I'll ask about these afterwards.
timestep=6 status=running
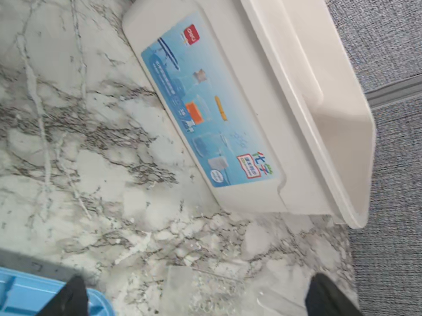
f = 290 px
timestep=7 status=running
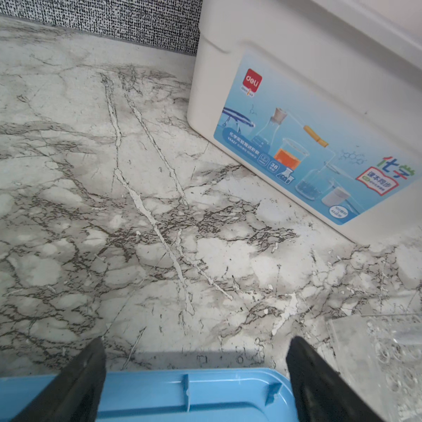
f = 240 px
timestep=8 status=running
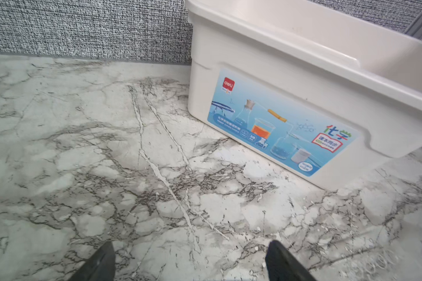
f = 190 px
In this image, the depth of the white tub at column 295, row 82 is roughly 22.4 centimetres.
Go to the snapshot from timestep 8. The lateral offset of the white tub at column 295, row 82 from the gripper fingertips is 12.4 centimetres to the right.
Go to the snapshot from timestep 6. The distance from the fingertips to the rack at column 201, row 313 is 27.7 centimetres.
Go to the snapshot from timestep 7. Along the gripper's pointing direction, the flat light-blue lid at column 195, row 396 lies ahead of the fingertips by 3.7 centimetres.
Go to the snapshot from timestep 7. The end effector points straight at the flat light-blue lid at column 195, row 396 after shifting 0.0 centimetres to the right and 9.7 centimetres down.
